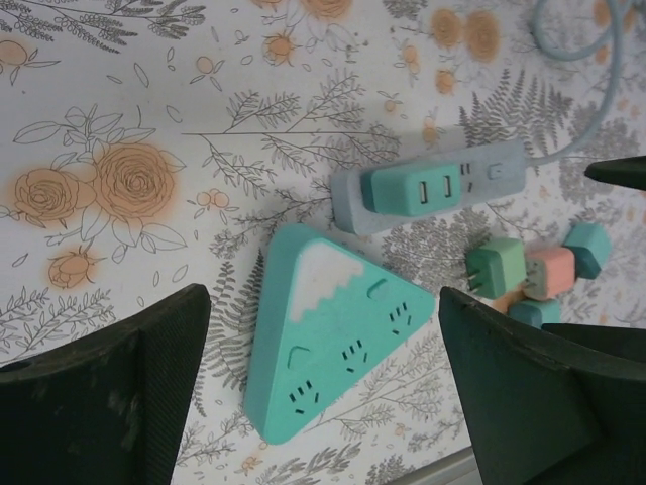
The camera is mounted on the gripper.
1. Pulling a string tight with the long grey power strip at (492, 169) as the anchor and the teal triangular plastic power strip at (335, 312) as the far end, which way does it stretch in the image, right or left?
Left
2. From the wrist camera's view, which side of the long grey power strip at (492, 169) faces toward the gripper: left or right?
Left
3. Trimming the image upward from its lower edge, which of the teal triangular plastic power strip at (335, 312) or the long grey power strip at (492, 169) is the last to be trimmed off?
The long grey power strip
